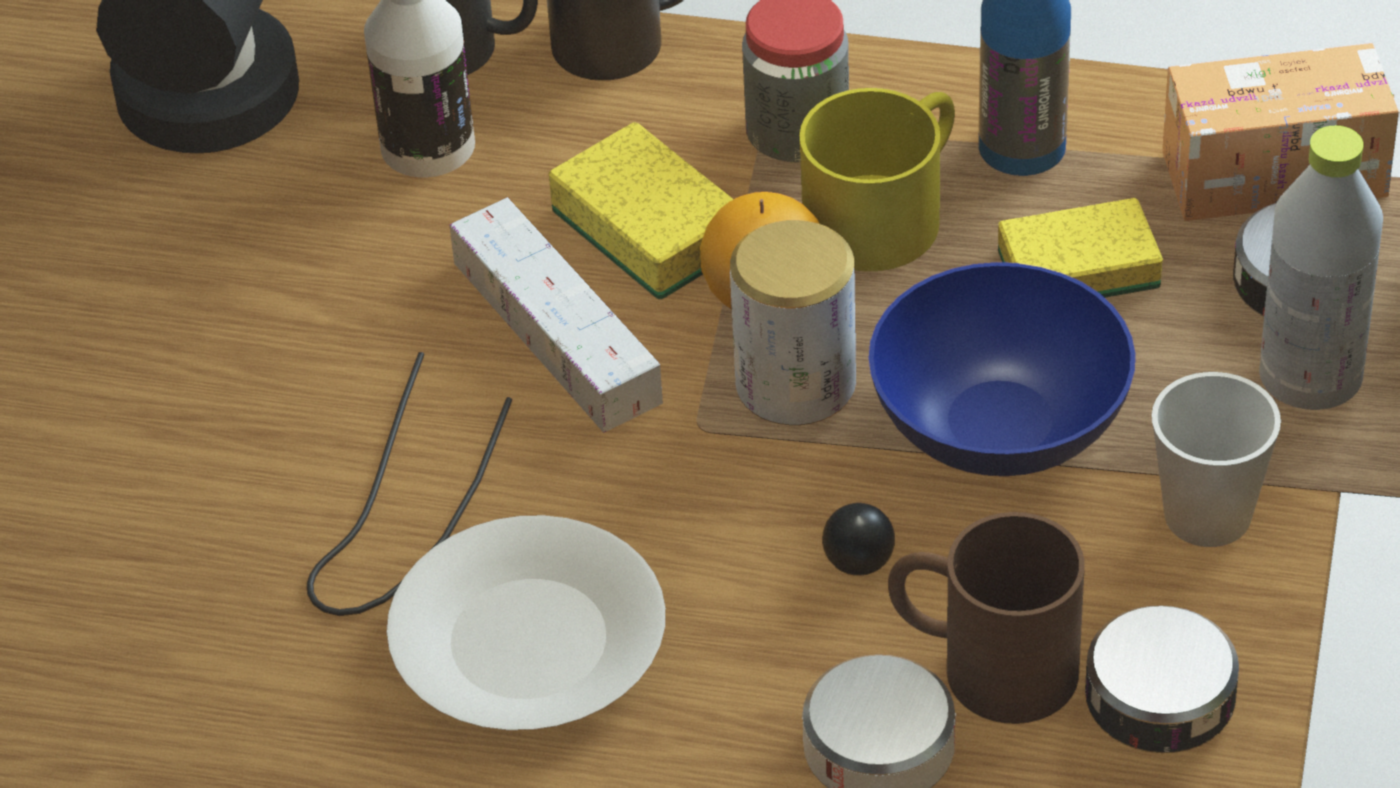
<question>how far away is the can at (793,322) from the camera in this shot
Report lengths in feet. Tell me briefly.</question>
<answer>Maybe 7.2ft.</answer>
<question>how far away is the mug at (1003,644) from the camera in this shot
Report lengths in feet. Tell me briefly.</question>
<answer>Maybe 6.7ft.</answer>
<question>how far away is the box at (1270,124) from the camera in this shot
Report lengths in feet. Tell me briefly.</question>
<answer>Maybe 7.6ft.</answer>
